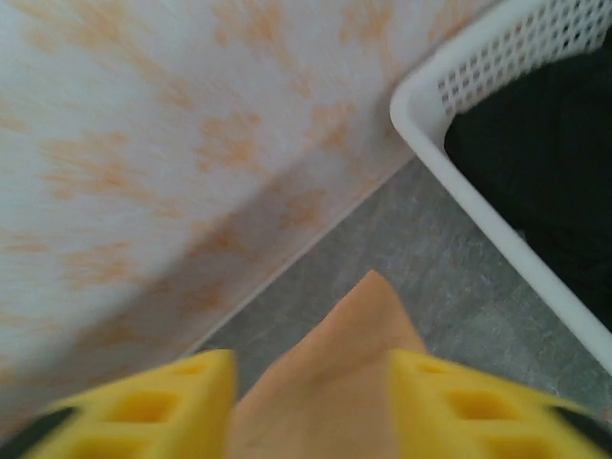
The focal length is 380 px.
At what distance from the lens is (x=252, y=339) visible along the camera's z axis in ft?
1.295

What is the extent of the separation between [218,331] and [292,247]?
0.415 ft

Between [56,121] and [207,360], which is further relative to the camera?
[56,121]

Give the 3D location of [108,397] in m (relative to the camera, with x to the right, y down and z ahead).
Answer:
(-0.037, 0.031, 0.067)

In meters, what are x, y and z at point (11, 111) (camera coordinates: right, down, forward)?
(-0.155, -0.060, 0.193)

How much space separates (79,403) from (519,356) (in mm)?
313

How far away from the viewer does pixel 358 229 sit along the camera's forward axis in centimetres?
38.9

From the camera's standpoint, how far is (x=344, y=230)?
39.5cm

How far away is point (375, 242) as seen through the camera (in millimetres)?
376

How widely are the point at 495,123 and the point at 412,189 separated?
12.3 centimetres

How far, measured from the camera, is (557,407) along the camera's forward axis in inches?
2.47

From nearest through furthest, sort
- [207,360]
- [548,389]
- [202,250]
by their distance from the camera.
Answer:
[207,360]
[548,389]
[202,250]

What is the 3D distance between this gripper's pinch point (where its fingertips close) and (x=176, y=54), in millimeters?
199

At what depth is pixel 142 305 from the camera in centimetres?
35.1

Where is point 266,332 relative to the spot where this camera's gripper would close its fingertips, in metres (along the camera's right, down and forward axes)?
(-0.046, 0.076, 0.298)

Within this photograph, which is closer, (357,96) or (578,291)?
(578,291)

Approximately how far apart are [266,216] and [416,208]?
0.486 feet

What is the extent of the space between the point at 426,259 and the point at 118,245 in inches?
10.45

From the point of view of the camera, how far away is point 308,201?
1.236 ft

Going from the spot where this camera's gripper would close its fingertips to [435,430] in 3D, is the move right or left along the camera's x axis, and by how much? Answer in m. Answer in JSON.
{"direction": "right", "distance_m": 0.021}

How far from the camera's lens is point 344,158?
0.363 metres

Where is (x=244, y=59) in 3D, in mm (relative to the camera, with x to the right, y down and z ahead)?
(-42, -108, 241)

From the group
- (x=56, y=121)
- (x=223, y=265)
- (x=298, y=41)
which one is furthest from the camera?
(x=223, y=265)

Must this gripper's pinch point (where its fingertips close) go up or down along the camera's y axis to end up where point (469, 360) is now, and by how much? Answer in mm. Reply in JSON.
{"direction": "down", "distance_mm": 75}

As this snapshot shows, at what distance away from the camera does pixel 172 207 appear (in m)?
0.291

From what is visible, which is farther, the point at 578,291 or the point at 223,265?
the point at 223,265

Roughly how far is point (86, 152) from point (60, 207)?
44 millimetres
